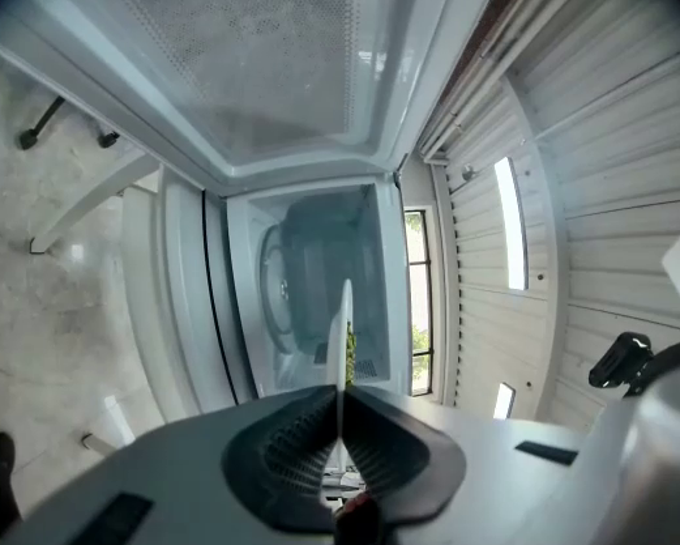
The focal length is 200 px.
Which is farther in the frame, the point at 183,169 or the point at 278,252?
the point at 278,252

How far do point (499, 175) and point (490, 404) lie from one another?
2.901 meters

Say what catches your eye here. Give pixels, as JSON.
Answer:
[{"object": "plate", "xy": [342, 337]}]

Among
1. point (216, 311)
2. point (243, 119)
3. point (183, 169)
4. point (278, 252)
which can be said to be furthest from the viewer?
point (278, 252)

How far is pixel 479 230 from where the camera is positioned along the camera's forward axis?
238.1cm

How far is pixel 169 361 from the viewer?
0.166m

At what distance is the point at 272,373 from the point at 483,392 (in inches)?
124.53

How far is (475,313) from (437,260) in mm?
1023

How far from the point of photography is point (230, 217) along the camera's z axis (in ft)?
0.836

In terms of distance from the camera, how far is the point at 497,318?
2.026m

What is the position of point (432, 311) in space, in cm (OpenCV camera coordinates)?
(160.5, 65.9, 318.1)

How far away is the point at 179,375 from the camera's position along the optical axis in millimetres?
173

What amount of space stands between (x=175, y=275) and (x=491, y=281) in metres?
2.916

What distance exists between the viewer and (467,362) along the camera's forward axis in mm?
2572

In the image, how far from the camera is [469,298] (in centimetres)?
265.8

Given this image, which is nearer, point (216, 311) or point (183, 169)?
point (183, 169)

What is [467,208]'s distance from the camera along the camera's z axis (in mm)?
2614

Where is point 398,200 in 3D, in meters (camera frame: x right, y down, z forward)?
(0.077, -0.095, 0.250)
